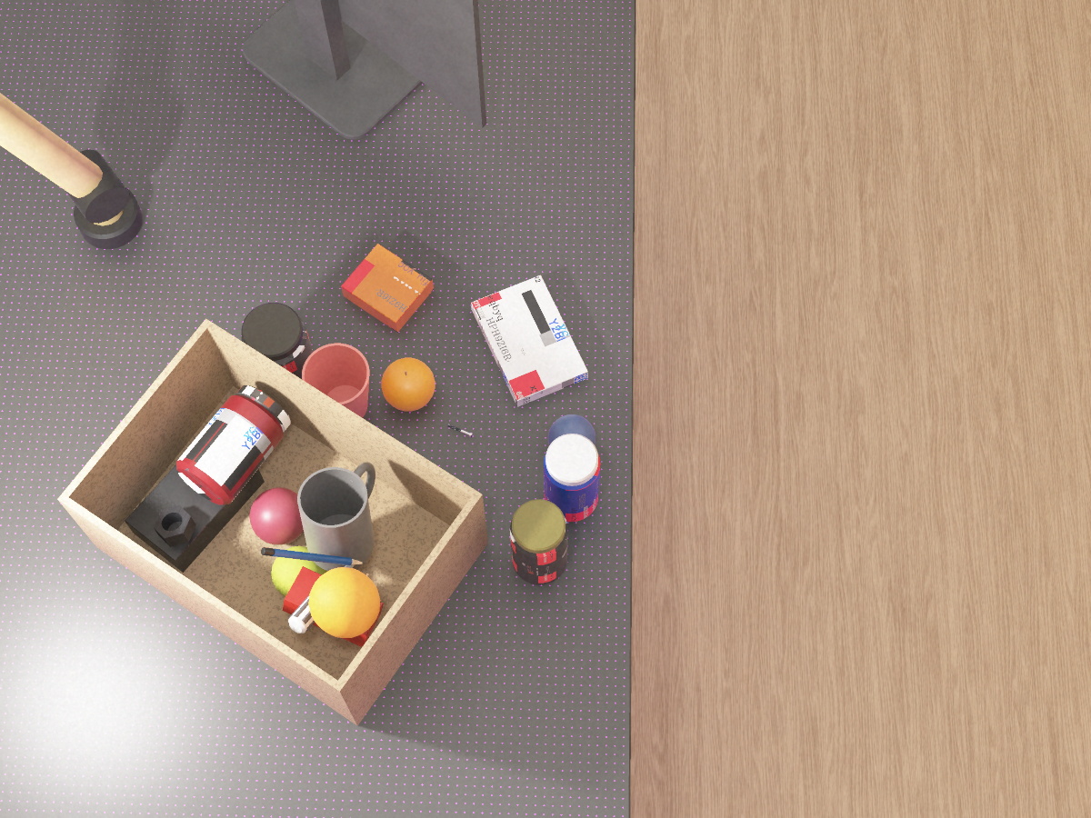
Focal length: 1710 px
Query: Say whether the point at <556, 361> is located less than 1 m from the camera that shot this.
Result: no
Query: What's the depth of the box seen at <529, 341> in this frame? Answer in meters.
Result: 2.08
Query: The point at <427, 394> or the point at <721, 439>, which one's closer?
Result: point at <427, 394>
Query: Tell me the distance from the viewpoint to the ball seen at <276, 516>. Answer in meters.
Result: 1.95
